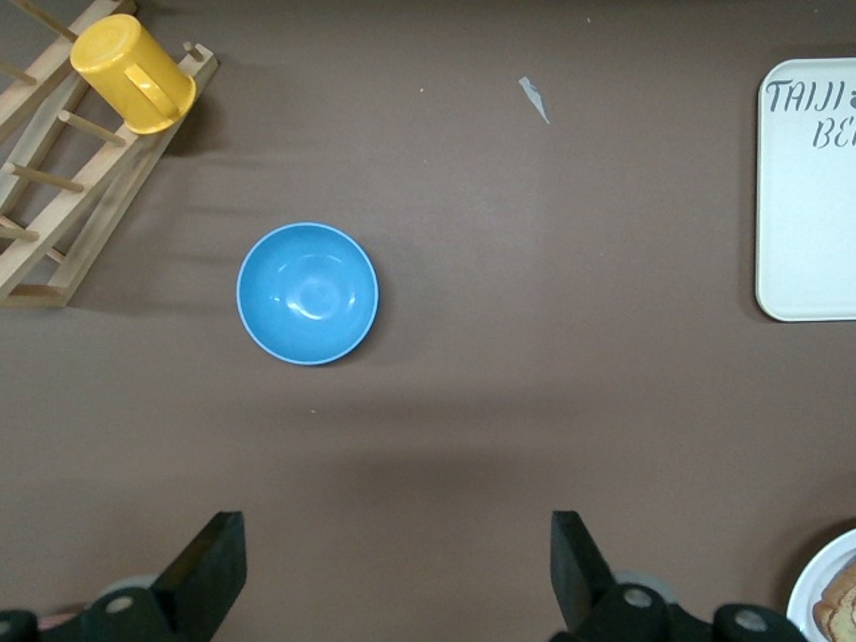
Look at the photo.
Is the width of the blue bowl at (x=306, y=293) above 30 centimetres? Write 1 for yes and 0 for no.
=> 0
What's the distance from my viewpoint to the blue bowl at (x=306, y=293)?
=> approx. 53.2 centimetres
